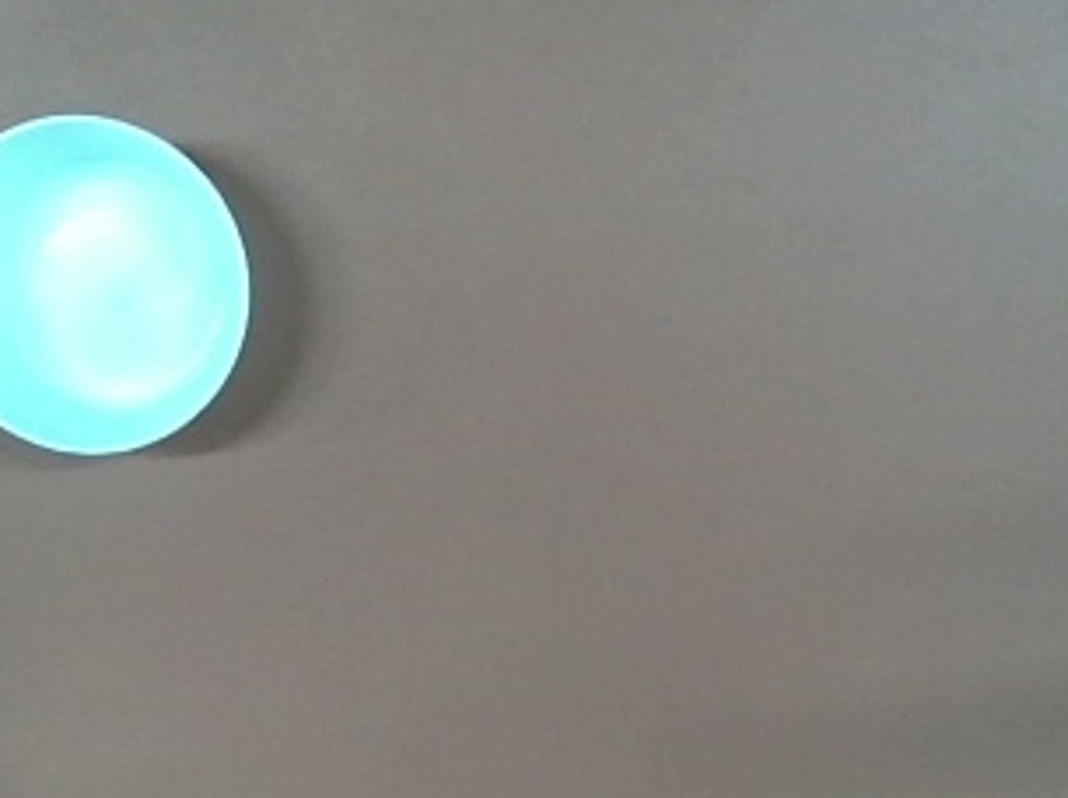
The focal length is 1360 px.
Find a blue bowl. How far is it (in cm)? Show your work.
Position in the image: (78, 246)
Edge pixels: (84, 117), (84, 453)
Apparent size = 453 - 117 = 336 px
Physical size ~ 12.2 cm
Depth = focal length * physical size / apparent size = 1360 * 12.2 / 336 = 49.4 cm
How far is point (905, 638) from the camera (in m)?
0.558
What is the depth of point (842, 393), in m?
0.535
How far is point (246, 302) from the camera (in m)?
0.490
